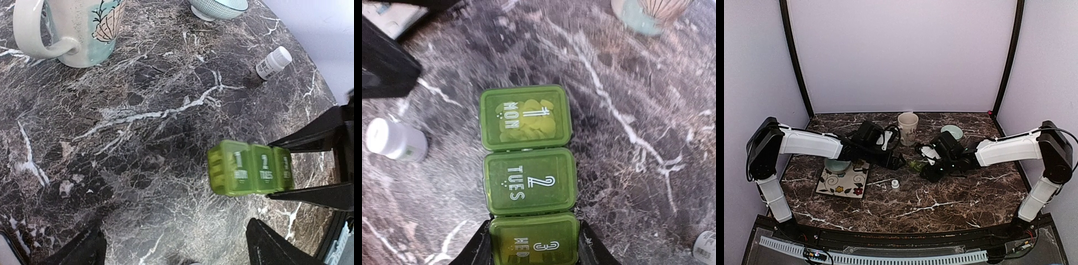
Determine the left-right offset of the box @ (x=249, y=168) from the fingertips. 0.054 m to the right
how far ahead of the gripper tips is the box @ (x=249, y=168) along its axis 0.048 m
